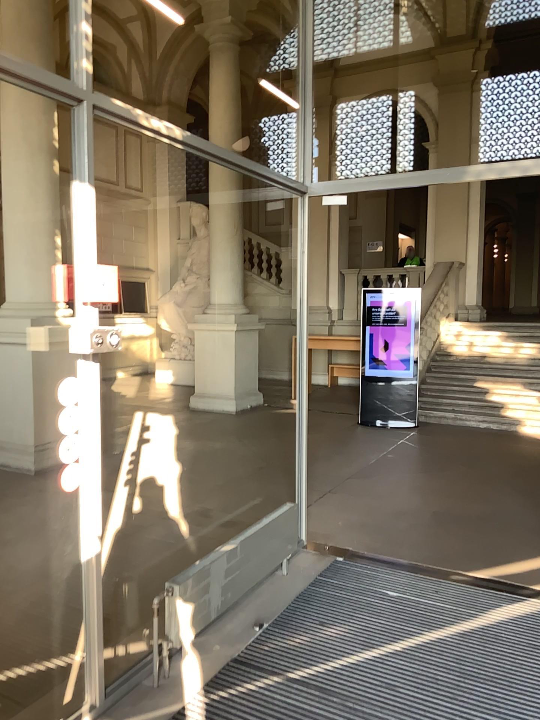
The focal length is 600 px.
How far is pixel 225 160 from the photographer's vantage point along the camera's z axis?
289 centimetres

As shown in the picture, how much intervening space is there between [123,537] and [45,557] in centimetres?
49

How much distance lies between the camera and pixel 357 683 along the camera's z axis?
250 centimetres

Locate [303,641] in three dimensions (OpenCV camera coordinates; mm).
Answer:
(164, 1360, 2811)

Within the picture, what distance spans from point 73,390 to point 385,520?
295 cm

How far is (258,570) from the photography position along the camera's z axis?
10.5ft

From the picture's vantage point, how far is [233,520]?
443cm

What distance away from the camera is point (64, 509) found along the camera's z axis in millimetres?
4496

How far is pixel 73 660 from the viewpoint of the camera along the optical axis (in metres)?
2.45

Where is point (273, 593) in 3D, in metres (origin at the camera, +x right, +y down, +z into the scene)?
(0.02, 1.31, 3.24)

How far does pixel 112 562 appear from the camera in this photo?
3.58 metres

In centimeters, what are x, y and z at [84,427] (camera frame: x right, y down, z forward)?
(-67, 27, 216)

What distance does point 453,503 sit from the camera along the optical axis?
188 inches

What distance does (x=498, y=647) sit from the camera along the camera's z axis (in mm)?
2771

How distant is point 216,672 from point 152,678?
27 centimetres

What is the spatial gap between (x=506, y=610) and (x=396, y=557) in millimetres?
789
